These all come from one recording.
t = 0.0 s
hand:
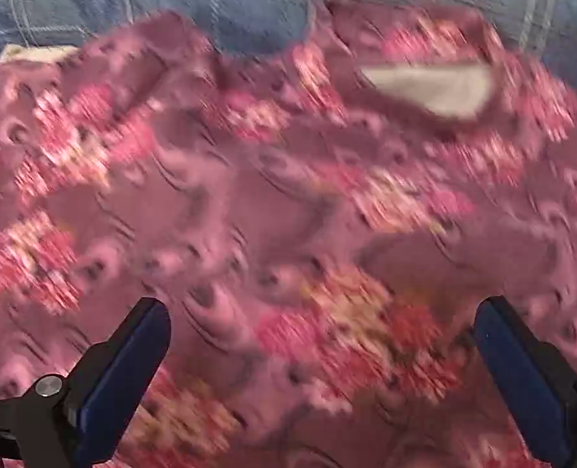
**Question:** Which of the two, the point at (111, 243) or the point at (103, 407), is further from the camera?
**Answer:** My answer is the point at (111, 243).

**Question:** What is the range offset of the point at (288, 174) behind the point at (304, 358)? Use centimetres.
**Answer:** The point at (288, 174) is 3.5 cm farther back.

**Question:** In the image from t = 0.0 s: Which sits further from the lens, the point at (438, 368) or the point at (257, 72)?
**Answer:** The point at (257, 72).

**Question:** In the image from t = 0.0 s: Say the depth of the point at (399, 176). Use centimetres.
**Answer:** 16.4 cm, roughly.

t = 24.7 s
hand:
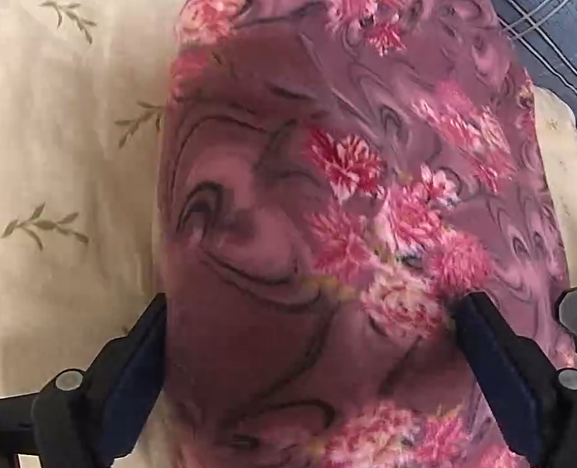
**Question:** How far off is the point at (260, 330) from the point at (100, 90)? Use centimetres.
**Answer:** Estimated: 10.2 cm.

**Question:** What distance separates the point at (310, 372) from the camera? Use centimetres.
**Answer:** It's 8.6 cm away.

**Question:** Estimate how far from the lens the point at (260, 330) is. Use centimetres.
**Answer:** That's 8.6 cm.

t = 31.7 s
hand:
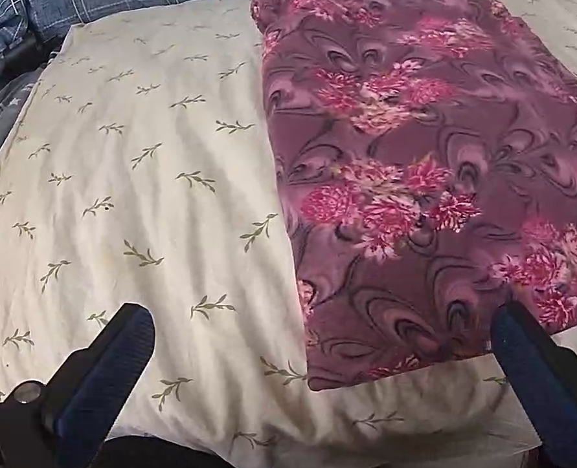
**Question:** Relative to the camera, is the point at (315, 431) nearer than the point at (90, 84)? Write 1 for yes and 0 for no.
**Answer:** 1

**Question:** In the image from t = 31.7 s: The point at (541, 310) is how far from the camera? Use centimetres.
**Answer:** I'd say 15.6 cm.

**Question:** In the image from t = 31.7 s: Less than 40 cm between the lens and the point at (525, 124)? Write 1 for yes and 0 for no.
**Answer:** 1

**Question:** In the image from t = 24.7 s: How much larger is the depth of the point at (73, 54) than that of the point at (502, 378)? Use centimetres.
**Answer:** It's 4.5 cm deeper.

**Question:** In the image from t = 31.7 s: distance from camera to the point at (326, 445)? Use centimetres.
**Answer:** Around 19.0 cm.

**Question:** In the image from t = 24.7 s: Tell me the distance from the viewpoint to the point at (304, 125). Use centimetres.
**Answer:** About 9.2 cm.

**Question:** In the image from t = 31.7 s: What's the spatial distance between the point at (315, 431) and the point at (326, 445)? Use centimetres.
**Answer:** It comes to 1.2 cm.

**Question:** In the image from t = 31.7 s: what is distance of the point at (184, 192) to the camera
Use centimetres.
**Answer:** That's 24.1 cm.

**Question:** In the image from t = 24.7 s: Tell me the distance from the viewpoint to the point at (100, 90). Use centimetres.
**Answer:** It's 12.5 cm away.

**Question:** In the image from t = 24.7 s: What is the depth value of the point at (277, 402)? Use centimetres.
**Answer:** The point at (277, 402) sits about 8.5 cm away.

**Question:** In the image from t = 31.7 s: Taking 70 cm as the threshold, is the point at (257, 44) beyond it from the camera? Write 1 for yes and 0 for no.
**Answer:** 0

